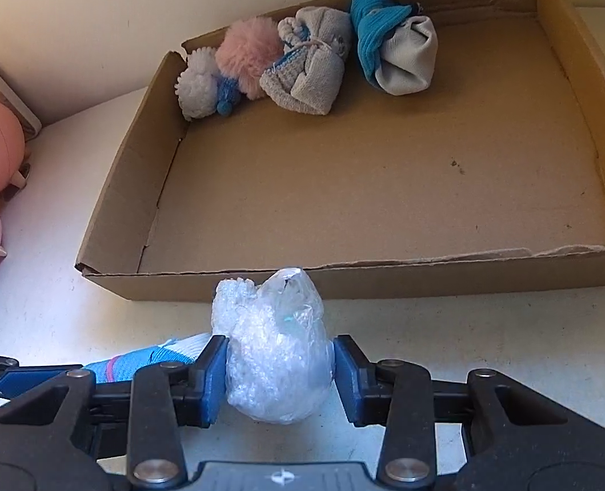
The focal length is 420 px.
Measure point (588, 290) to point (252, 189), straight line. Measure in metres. 0.214 m.
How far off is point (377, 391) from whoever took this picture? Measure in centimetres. 9.2 cm.
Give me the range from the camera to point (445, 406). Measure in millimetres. 85 mm.
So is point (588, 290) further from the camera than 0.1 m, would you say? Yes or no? Yes.
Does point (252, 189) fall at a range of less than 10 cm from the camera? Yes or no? No.
